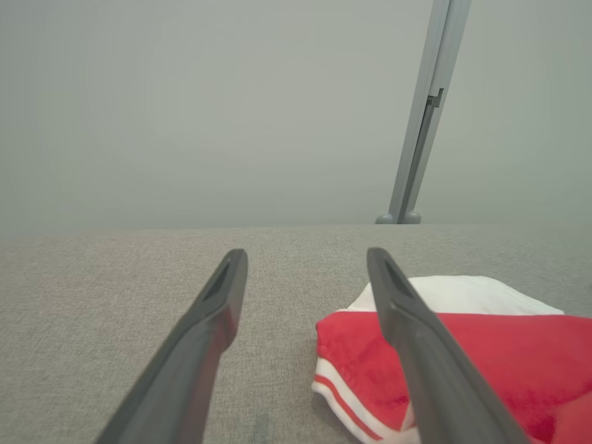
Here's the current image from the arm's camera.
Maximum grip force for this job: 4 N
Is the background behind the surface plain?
Yes, the background is plain and pale.

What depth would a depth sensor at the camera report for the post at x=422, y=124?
60.4 cm

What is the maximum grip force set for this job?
The maximum grip force is 4 N.

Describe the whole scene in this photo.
A gripper's two grey fingers reach over a flat, speckled grey-beige surface. Red and white fabric lies on the right, and a metal post stands at the back against a plain pale background.

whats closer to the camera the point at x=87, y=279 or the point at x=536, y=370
The point at x=536, y=370

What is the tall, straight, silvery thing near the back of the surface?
A metal post

